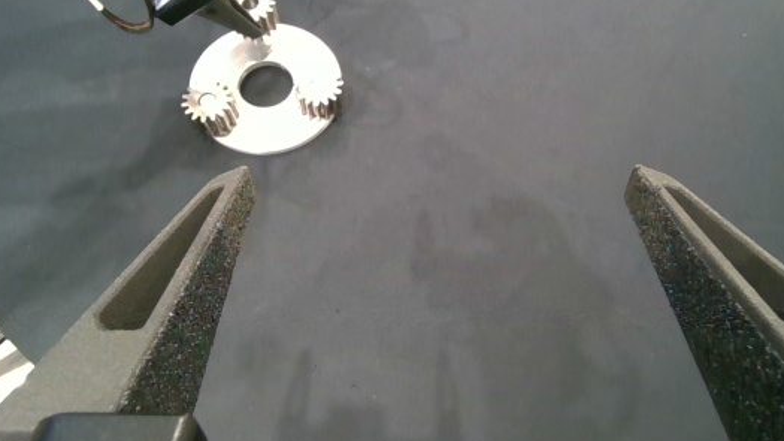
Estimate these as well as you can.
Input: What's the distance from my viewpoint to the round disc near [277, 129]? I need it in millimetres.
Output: About 431 mm from the camera.
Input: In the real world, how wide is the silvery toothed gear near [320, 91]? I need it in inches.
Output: About 1.4 in across.
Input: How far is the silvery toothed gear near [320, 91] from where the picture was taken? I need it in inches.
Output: Its depth is about 16.9 in.
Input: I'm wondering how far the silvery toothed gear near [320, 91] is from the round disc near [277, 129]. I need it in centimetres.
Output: I get 5.1 cm.
